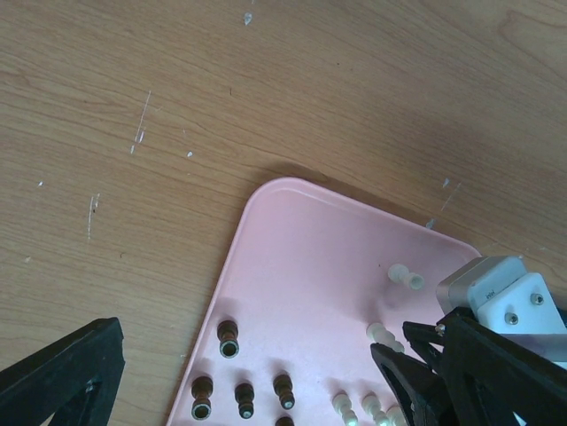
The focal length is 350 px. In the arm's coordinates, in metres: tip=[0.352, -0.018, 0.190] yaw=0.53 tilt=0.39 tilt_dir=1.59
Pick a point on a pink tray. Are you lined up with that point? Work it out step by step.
Pink tray: at (304, 284)
Spot straight below the gripper: (238, 239)
Offset right in the picture ≈ 0.053 m
Offset up in the picture ≈ -0.039 m
Picture right, in the arm's axes = (cos(yaw), sin(yaw)) = (cos(0.53), sin(0.53)) = (0.863, 0.506)
Picture up, in the arm's axes = (-sin(yaw), cos(yaw)) = (-0.506, 0.863)
Move = offset right × picture right + offset up × picture up = 0.053 × (0.863, 0.506) + (-0.039) × (-0.506, 0.863) = (0.065, -0.007) m
Target = tip + move = (0.352, -0.018) + (0.065, -0.007) = (0.417, -0.025) m
Length of the move = √(0.065² + (-0.007)²) = 0.065 m
Lined up (within 0.02 m)? 0.065 ≥ 0.02, so no
